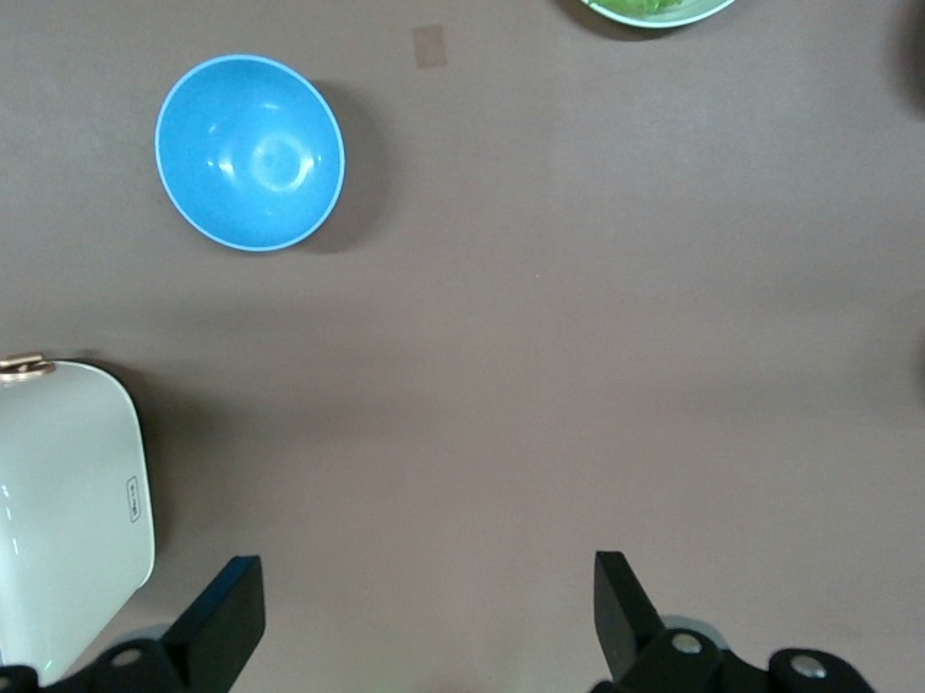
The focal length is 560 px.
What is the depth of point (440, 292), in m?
0.485
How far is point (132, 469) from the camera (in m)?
0.485
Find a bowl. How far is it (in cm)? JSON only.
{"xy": [249, 143], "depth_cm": 43.9}
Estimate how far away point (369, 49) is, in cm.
43.5
